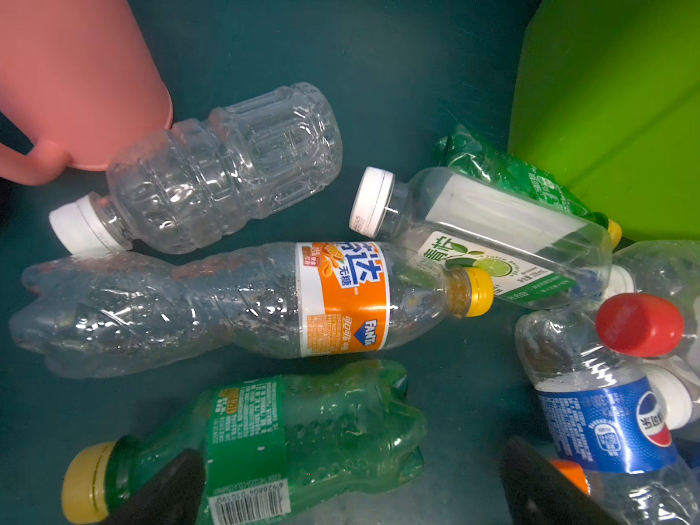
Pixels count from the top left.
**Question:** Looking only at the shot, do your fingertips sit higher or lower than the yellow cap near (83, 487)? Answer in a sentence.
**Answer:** The fingertips are higher in the shot.

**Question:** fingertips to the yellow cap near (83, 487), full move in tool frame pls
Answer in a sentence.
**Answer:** Move the gripper 4.3 inches left, 1.5 inches down and 0.6 inches forward.

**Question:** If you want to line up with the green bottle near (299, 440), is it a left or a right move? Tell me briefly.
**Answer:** Left, I think.

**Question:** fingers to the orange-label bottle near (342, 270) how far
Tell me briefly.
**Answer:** It's 3.1 inches.

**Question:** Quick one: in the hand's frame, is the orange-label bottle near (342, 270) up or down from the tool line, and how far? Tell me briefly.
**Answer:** Shift 1.1 inches up.

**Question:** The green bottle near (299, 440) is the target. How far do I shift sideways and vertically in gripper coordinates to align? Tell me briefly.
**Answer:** Shift 0.8 inches left and 1.0 inches down.

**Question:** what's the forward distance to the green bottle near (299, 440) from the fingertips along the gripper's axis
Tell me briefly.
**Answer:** 1.0 inches along the approach axis.

